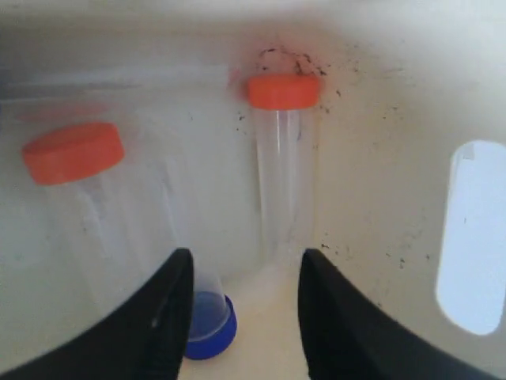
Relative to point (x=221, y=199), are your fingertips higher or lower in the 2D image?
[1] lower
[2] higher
1
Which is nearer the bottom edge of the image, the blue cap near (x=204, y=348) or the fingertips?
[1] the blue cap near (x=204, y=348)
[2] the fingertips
1
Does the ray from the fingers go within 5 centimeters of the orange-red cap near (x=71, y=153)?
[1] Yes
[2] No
2
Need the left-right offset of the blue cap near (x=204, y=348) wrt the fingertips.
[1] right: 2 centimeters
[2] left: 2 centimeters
2
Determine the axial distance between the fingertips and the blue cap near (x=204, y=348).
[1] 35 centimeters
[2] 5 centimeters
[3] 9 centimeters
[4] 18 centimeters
2
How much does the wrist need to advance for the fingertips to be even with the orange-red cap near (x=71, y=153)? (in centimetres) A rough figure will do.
4 centimeters.
